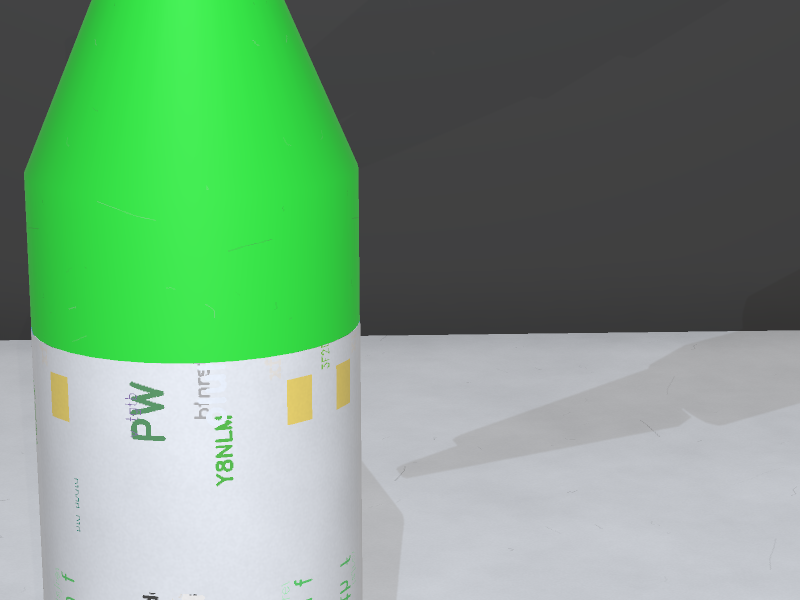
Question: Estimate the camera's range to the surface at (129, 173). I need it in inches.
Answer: Roughly 16.9 inches

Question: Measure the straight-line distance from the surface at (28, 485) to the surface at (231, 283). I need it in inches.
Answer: Roughly 16.3 inches

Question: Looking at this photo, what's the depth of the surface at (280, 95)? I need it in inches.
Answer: Roughly 17.3 inches

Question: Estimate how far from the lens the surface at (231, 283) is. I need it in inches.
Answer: Roughly 17.0 inches

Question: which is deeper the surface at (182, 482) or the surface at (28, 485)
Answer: The surface at (28, 485)

